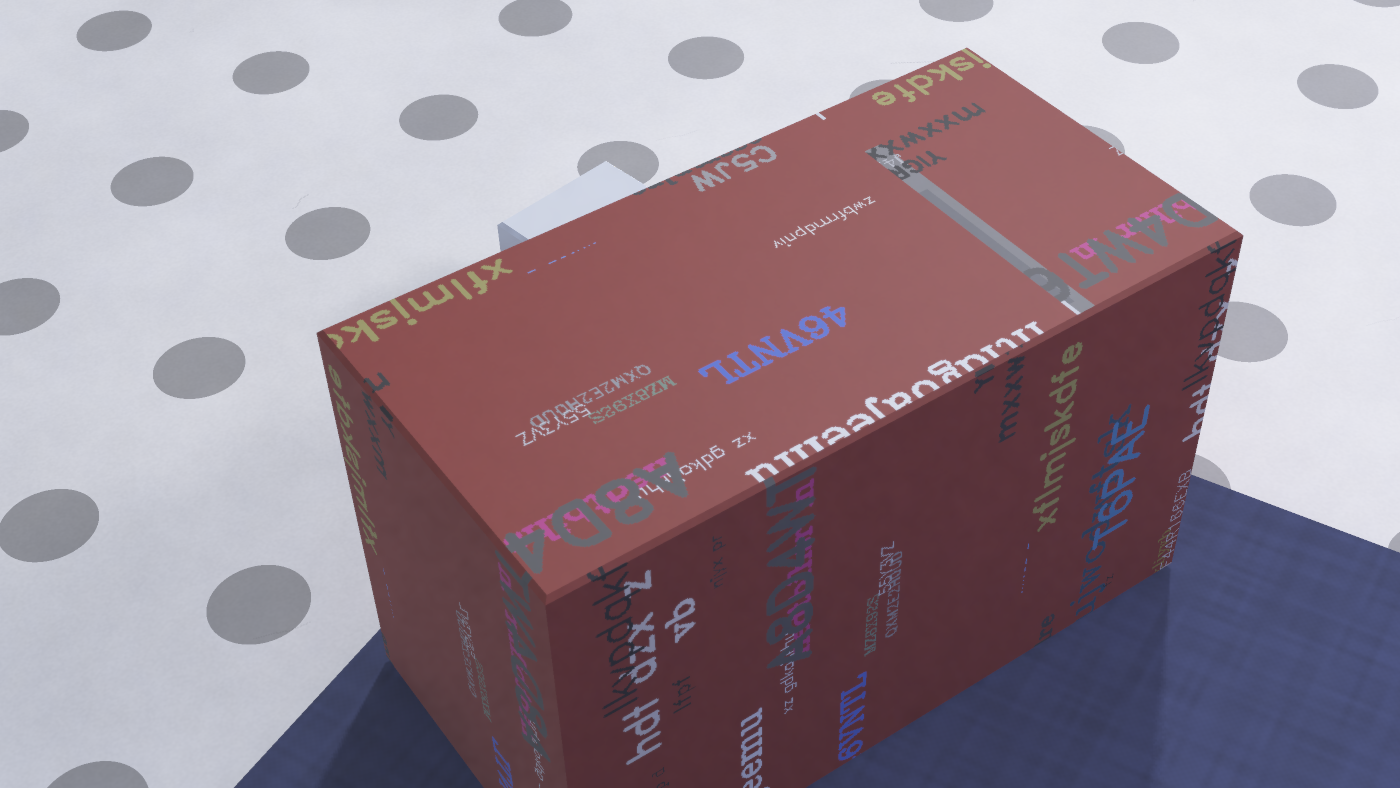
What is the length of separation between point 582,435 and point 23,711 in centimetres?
13.2

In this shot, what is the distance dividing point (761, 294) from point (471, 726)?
3.32 inches

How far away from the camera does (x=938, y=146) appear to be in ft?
1.028

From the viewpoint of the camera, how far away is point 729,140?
45.2 cm

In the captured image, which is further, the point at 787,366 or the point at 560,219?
the point at 560,219

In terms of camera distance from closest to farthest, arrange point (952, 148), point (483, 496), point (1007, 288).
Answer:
point (483, 496) < point (1007, 288) < point (952, 148)

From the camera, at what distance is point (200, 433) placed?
1.259ft

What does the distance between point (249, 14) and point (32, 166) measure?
0.250 ft

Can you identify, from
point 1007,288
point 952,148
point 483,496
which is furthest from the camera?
point 952,148

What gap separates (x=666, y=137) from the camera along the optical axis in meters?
0.453

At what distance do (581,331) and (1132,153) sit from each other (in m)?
0.206

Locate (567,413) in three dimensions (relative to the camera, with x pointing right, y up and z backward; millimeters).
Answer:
(-19, -3, -270)

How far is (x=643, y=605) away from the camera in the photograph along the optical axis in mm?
258

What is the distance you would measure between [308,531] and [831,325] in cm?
13.0

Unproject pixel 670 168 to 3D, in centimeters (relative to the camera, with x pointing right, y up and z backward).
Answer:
(-0.7, 5.2, -44.4)

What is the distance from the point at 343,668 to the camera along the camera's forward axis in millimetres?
337

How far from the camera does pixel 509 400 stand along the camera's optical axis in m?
0.272

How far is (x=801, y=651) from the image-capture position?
28.9 cm

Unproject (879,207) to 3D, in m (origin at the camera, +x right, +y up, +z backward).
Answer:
(0.028, 0.030, -0.302)

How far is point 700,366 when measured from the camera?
27.6 centimetres

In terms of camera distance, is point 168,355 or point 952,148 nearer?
point 952,148

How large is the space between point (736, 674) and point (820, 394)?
4.4 cm
